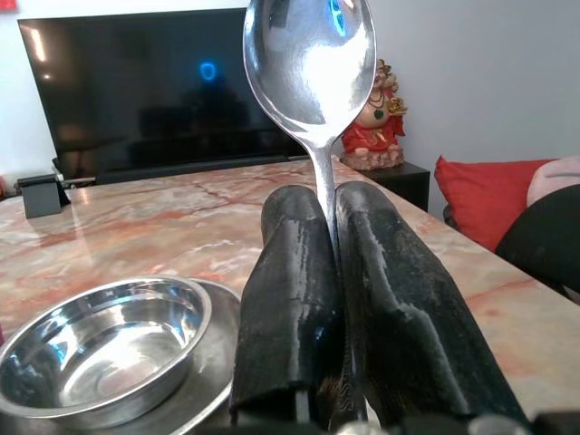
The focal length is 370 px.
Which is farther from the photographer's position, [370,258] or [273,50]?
[273,50]

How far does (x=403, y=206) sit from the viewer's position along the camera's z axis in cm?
62.6

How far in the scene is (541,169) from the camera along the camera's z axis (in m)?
0.863

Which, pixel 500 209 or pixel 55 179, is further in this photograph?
pixel 500 209

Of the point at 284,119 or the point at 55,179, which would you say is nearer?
the point at 284,119

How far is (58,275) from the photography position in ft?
1.562

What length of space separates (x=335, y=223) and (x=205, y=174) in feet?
3.069

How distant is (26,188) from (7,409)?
2.176 ft

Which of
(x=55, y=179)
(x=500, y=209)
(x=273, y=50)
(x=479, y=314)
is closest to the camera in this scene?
(x=273, y=50)

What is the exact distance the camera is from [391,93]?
1574 mm

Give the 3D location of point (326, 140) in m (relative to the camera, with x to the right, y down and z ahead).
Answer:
(0.011, -0.023, 0.110)

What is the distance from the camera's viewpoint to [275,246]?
0.229 ft

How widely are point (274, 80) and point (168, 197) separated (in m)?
0.736

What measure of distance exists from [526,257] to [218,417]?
0.762m

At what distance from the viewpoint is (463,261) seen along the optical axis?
429mm

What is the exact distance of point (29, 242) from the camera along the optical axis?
23.72 inches

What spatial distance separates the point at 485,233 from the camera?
88.2cm

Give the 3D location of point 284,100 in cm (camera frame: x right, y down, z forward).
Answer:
(-0.2, -3.5, 11.1)

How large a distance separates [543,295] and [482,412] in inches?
14.41

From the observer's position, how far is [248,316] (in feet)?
0.223

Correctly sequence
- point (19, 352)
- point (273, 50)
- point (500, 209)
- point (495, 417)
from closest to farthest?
point (495, 417) → point (273, 50) → point (19, 352) → point (500, 209)

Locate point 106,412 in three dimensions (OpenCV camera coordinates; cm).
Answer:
(-10.7, 11.6, 21.0)

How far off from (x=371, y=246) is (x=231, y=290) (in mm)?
282
